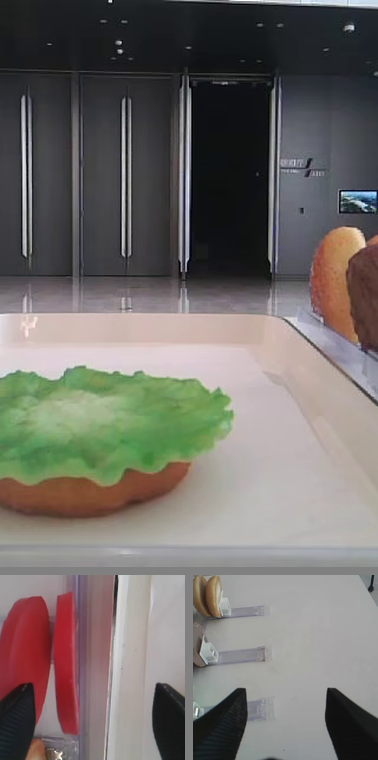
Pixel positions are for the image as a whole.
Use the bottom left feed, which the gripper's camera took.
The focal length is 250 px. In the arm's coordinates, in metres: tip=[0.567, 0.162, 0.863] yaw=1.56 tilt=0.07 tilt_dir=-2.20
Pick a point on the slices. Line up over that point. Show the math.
Slices: pixel (24, 656)
Spot straight below the gripper: (98, 637)
Gap right in the image ≈ -0.036 m
Gap up in the image ≈ 0.014 m (as if seen from straight overhead; perspective puts the point's pixel below the landing spot)
Image right, in the arm's axes = (cos(yaw), sin(yaw)) = (cos(1.56), sin(1.56)) = (0.011, 1.000)
Image up, in the arm's axes = (-sin(yaw), cos(yaw)) = (-1.000, 0.011)
Move = gap right × image right + gap up × image up = -0.036 × (0.011, 1.000) + 0.014 × (-1.000, 0.011) = (-0.014, -0.036) m
Target = tip + move = (0.567, 0.162) + (-0.014, -0.036) = (0.553, 0.126) m
Distance to move = √((-0.014)² + (-0.036)²) = 0.039 m
Lined up already (within 0.02 m)? 0.039 ≥ 0.02, so no
